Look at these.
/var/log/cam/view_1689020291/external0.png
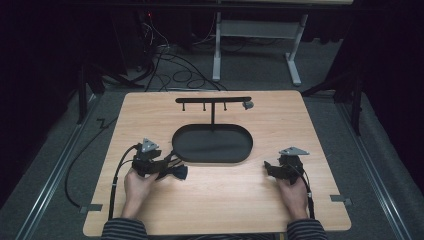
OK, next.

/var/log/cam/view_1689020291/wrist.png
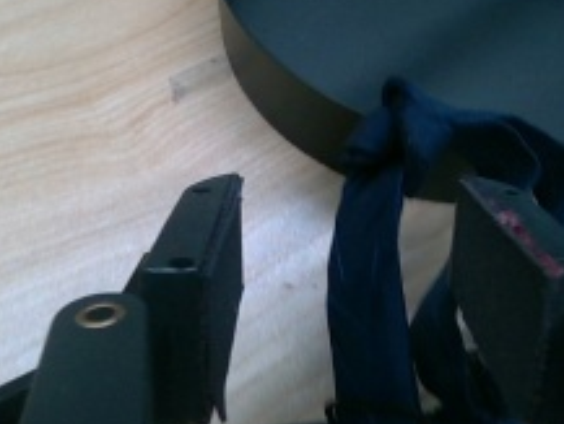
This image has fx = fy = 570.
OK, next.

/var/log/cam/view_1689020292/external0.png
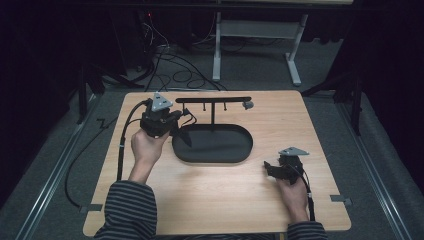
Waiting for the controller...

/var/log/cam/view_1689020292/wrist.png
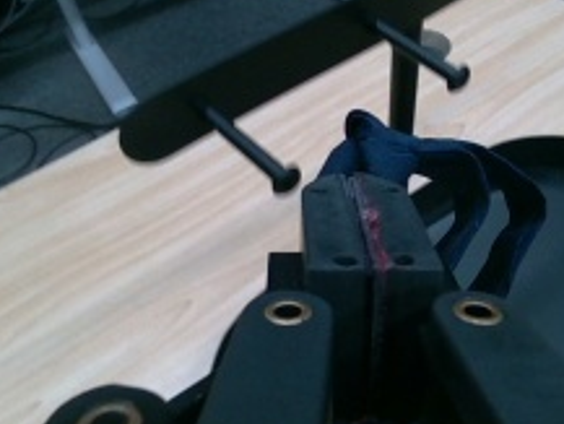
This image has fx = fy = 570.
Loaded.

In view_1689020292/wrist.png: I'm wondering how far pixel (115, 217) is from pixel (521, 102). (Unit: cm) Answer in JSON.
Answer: {"result_cm": 30.5}
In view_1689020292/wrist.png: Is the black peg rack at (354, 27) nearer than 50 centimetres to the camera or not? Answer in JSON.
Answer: {"result": true}
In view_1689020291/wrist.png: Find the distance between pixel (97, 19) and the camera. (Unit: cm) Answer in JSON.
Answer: {"result_cm": 19.1}
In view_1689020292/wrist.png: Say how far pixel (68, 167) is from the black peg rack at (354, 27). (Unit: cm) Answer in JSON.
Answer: {"result_cm": 30.7}
